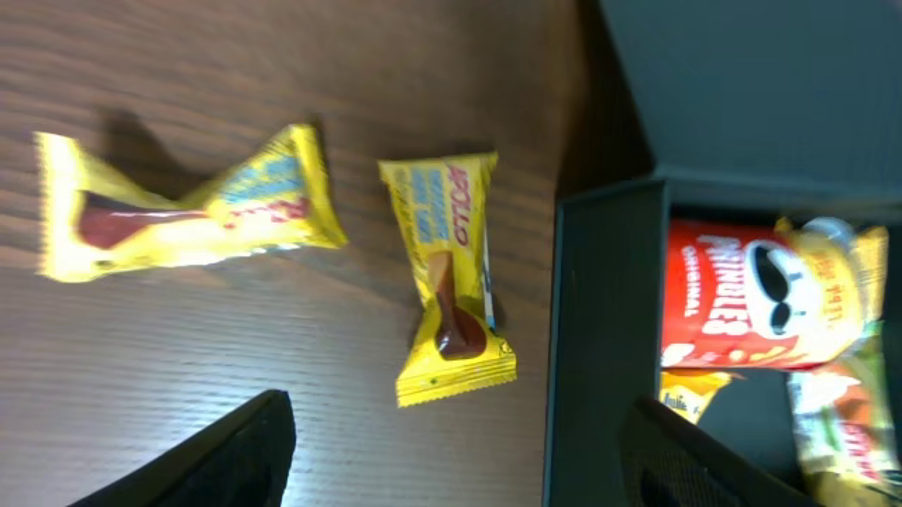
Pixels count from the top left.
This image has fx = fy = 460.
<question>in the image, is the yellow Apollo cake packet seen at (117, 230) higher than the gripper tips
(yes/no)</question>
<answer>yes</answer>
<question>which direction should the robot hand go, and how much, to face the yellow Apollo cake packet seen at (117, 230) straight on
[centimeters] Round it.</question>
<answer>left 12, then up 1</answer>
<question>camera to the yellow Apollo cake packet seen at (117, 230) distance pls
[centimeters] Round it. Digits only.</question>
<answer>16</answer>
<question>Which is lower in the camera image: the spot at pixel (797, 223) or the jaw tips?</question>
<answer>the jaw tips</answer>
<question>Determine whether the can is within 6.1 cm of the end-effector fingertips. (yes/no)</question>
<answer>no</answer>
